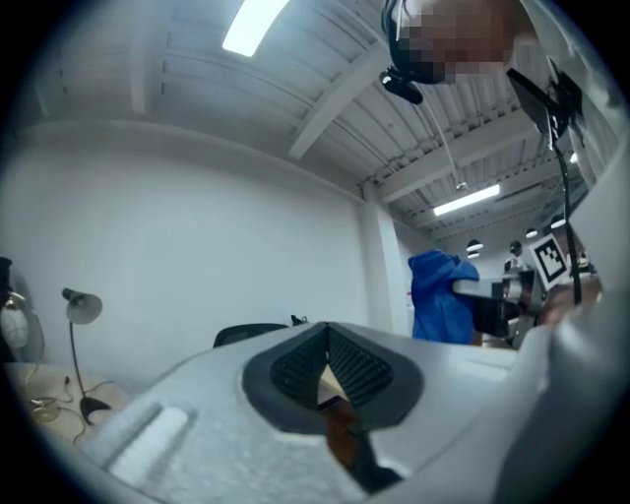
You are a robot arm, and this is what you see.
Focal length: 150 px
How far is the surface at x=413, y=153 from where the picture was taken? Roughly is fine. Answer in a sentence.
The depth is 1.4 metres.
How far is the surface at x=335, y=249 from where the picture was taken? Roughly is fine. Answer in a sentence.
The depth is 1.5 metres.
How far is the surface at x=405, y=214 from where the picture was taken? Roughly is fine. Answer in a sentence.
The depth is 2.8 metres.
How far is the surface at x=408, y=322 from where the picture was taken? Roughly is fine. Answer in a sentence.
The depth is 1.6 metres.
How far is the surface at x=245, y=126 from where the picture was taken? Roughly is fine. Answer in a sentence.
The depth is 1.0 metres.
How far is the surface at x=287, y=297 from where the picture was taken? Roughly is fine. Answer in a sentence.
The depth is 1.1 metres.
